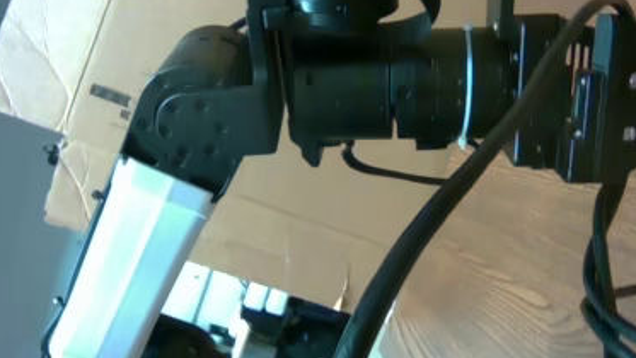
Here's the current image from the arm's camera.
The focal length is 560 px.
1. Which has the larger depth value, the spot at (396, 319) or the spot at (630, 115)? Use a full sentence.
In this photo, of the spot at (396, 319) and the spot at (630, 115), the more distant one is the spot at (396, 319).
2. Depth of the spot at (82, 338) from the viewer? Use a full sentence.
The distance between the camera and the spot at (82, 338) comes out to 0.358 meters.
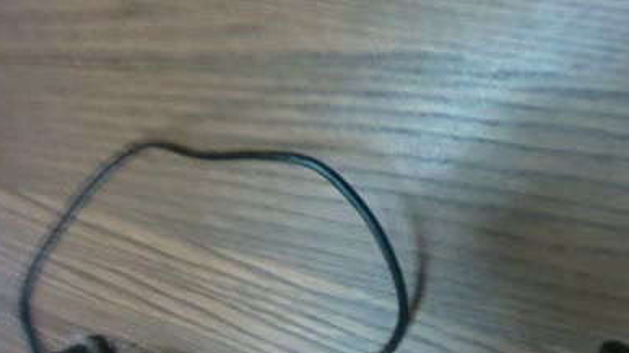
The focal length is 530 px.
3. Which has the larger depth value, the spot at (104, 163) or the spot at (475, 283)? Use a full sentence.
In this photo, of the spot at (104, 163) and the spot at (475, 283), the more distant one is the spot at (104, 163).
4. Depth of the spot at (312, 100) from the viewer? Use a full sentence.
The distance between the camera and the spot at (312, 100) comes out to 0.261 meters.
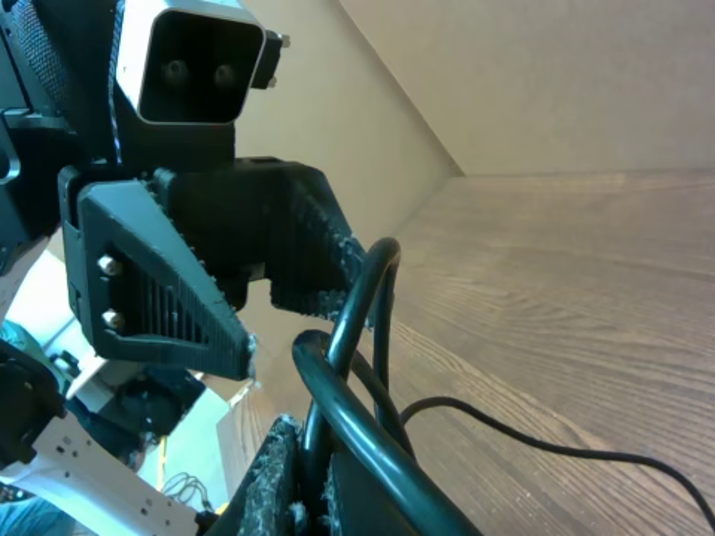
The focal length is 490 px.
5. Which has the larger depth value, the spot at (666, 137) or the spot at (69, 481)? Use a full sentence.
In this photo, of the spot at (666, 137) and the spot at (69, 481), the more distant one is the spot at (666, 137).
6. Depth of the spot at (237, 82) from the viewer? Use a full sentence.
The distance between the camera and the spot at (237, 82) comes out to 0.179 meters.
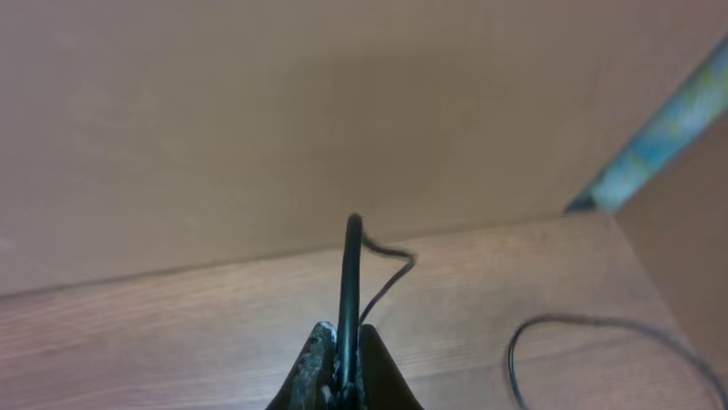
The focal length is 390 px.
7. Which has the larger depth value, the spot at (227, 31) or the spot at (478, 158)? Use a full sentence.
In this photo, of the spot at (227, 31) and the spot at (478, 158), the more distant one is the spot at (478, 158).
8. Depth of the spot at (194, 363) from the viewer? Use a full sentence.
The distance between the camera and the spot at (194, 363) comes out to 0.432 meters.
